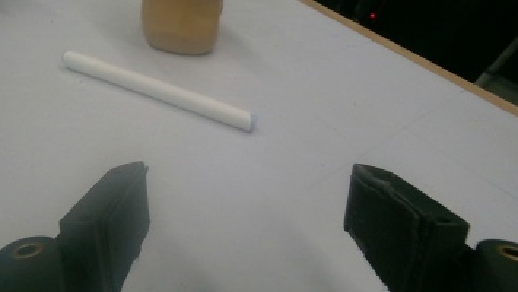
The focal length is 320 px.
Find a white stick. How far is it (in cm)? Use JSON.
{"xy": [181, 98], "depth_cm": 21.5}
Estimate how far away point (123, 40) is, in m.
0.28
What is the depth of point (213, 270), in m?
0.14
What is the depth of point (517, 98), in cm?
127.3
